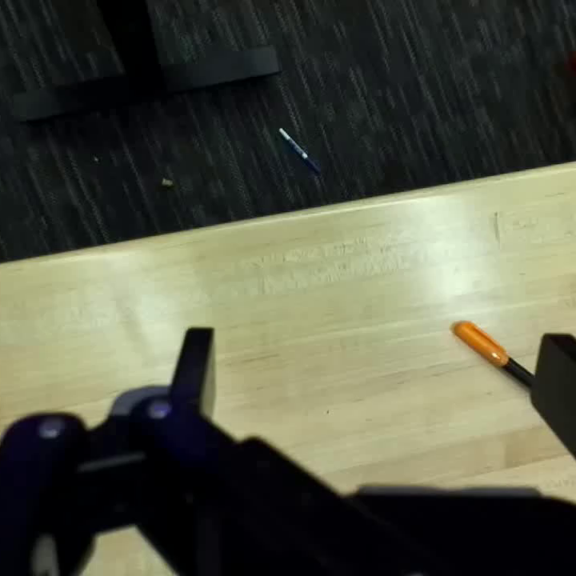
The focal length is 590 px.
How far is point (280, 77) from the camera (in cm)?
136.3
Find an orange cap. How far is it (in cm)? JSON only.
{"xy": [466, 330], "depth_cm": 41.0}
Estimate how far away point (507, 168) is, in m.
1.43
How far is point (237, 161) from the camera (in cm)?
136.6
